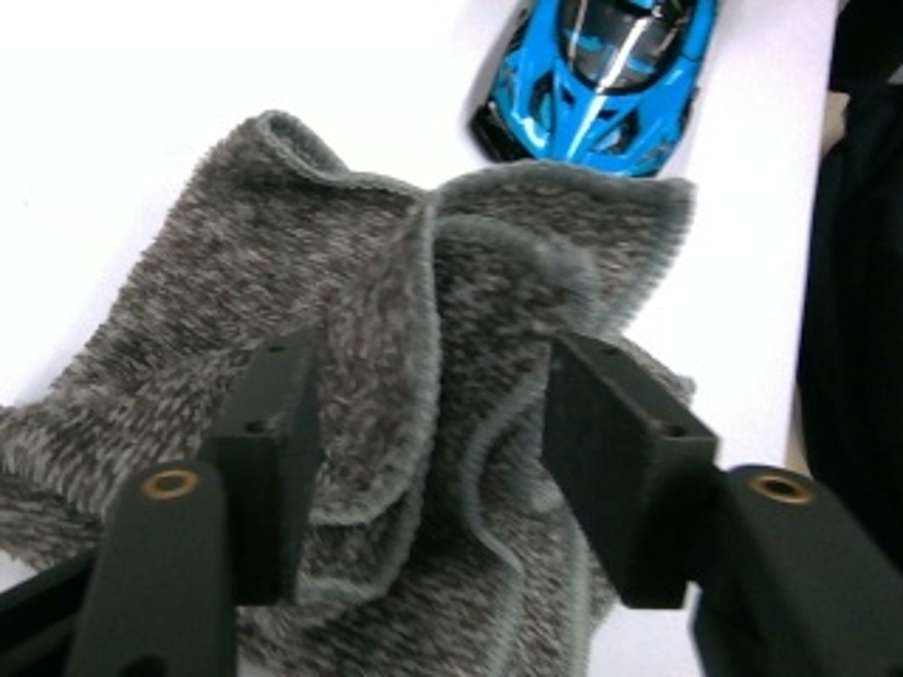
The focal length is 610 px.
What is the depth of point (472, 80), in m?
0.23
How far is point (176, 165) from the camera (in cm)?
20.1
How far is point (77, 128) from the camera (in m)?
0.20
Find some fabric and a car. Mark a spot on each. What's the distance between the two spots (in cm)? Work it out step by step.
Fabric: pixel (890, 342), depth ≈ 27.3 cm
Car: pixel (591, 91), depth ≈ 20.9 cm
Gap across the image ≈ 17.9 cm
Depth gap = 27.3 − 20.9 = 6.4 cm
Total distance = √(gap across the image² + depth gap²) = √(17.9² + 6.4²) = 19.0 cm
